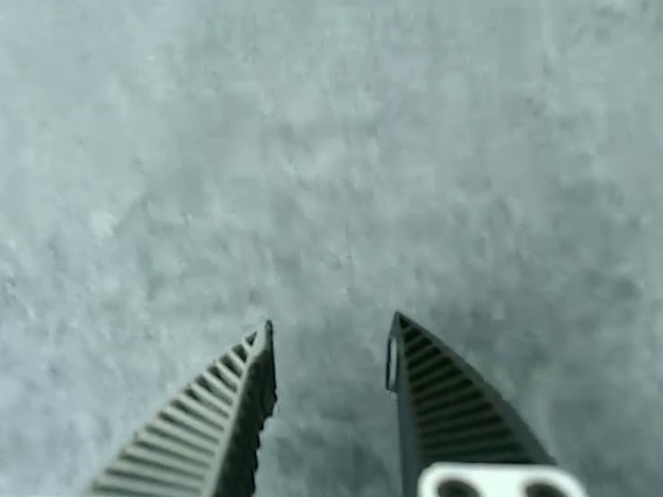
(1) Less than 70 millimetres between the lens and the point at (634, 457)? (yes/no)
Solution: No
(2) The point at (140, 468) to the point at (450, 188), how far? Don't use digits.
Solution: One hundred forty-three millimetres
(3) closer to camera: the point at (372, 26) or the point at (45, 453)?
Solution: The point at (45, 453)
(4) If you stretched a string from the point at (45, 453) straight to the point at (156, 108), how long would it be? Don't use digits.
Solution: One hundred forty-seven millimetres
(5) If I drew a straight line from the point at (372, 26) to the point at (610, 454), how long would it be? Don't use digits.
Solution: One hundred ninety-one millimetres
